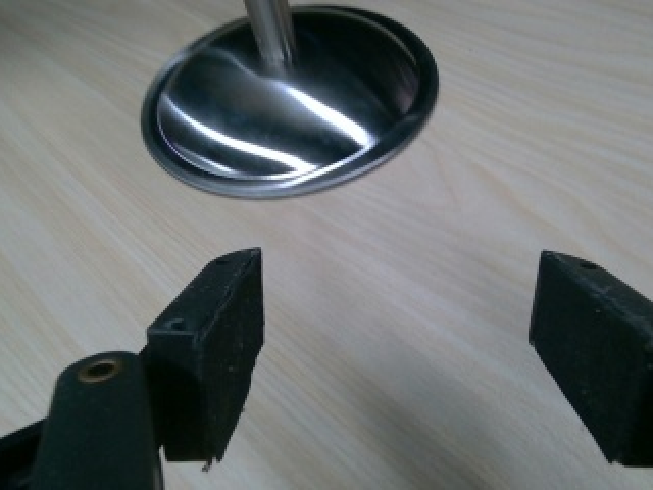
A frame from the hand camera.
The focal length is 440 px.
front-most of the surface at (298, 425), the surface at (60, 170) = the surface at (298, 425)
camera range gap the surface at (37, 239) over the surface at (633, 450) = 5.0 inches
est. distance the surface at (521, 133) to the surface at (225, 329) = 6.4 inches
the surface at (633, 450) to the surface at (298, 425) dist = 3.6 inches
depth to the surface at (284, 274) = 6.5 inches
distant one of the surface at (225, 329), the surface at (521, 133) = the surface at (521, 133)
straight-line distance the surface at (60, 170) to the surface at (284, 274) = 5.0 inches
